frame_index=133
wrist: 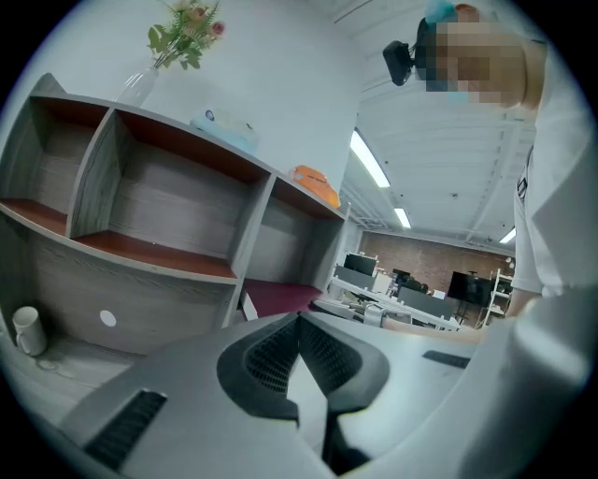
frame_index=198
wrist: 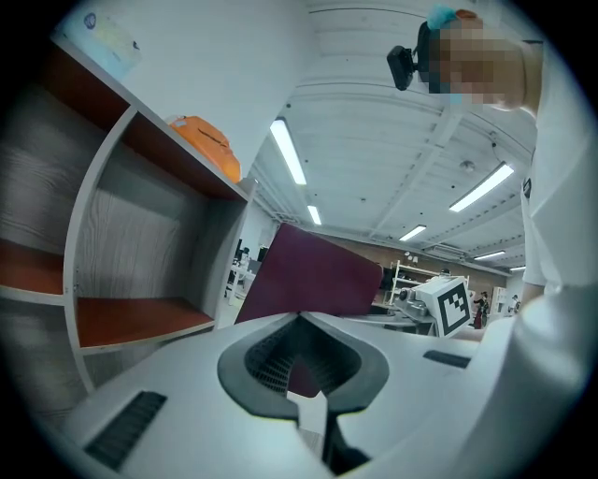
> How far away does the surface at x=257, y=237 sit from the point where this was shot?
roughly 16.4 ft
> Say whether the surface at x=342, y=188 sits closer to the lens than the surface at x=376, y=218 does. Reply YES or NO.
YES
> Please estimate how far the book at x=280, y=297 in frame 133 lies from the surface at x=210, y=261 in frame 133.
roughly 0.6 ft
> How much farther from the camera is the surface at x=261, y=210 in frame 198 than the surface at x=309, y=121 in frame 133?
14.6 ft
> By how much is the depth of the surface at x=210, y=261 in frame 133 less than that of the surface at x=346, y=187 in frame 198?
8.4 ft
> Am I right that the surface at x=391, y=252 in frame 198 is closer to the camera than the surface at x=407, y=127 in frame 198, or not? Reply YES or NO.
NO
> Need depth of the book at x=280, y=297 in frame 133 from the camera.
roughly 0.9 ft
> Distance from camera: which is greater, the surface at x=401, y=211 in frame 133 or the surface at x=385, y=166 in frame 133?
the surface at x=401, y=211 in frame 133
